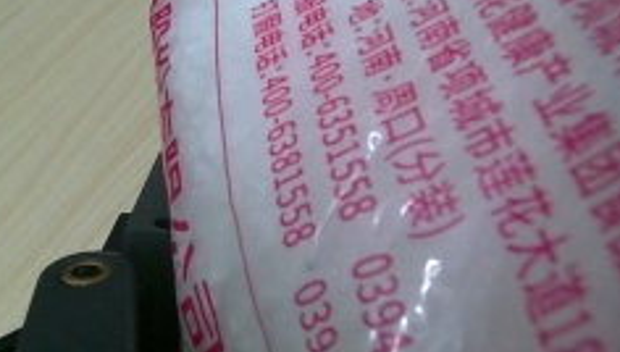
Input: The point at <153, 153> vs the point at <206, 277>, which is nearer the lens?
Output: the point at <206, 277>
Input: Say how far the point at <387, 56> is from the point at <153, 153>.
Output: approximately 6.9in
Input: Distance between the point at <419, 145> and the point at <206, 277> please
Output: approximately 1.3in
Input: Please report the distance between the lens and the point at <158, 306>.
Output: approximately 3.5in
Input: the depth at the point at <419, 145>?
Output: approximately 2.6in
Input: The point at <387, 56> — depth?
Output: approximately 2.9in
